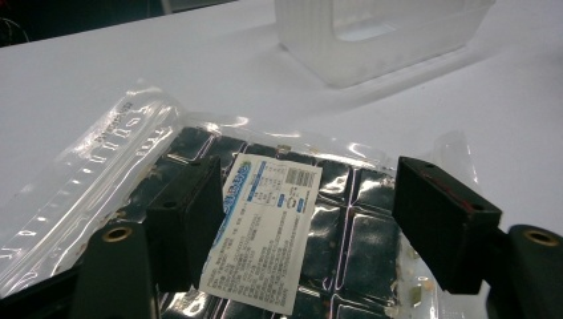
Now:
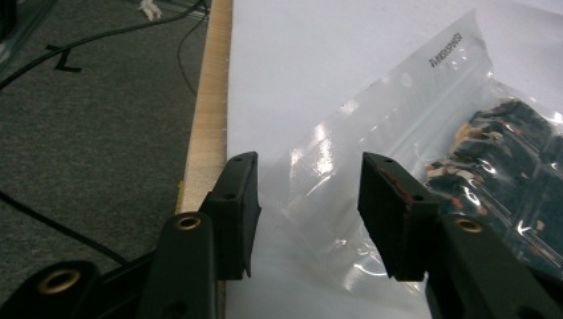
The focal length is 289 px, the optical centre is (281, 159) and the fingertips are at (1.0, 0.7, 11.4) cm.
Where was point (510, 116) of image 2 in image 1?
[178, 145]
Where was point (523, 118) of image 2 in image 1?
[185, 141]
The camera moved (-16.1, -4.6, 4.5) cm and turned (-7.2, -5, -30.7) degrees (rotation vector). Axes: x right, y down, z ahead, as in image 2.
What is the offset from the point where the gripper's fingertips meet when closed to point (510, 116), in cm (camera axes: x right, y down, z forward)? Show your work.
Same point in image 1: (178, 145)
Lens distortion: small
Without the rotation = (178, 145) rotated by (7.2, 5, 30.7) degrees = (233, 66)
Shift in x = 233 − 510 = -277 px
Pixels from centre = 233 − 281 = -48 px
Depth = (focal length × move right − pixels from centre × move ahead) ÷ shift = (289 × (-16.1) − (-48) × 4.5) ÷ (-277) = (-4652.9 − (-216)) ÷ (-277) = -4436.9 ÷ (-277) = 16.0 cm
Right of the camera = (x − centre x) × depth ÷ focal length = (510 − 281) × 16.0 ÷ 289 = 12.7 cm
Down from the camera = (y − centre y) × depth ÷ focal length = (116 − 159) × 16.0 ÷ 289 = -2.4 cm
From the fingertips = (right, down, depth) − fingertips = (12.7, -2.4, 16.0) − (1.0, 0.7, 11.4) = (11.7, -3.1, 4.6) cm
Would the fingertips close on that exact spot? no
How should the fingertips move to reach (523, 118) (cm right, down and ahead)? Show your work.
Same point in image 1: (185, 141)
Lens distortion: small
Without the rotation = (185, 141) rotated by (7.2, 5, 30.7) degrees = (241, 66)
Shift in x = 241 − 523 = -282 px
Pixels from centre = 241 − 281 = -40 px
Depth = (focal length × move right − pixels from centre × move ahead) ÷ shift = (289 × (-16.1) − (-40) × 4.5) ÷ (-282) = (-4652.9 − (-180)) ÷ (-282) = -4472.9 ÷ (-282) = 15.9 cm
Right of the camera ≈ 13.5 cm
Down from the camera ≈ -2.3 cm
From the fingertips = (right, down, depth) − fingertips = (13.5, -2.3, 15.9) − (1.0, 0.7, 11.4) = (12.5, -3.0, 4.5) cm
Would the fingertips close on that exact spot? no
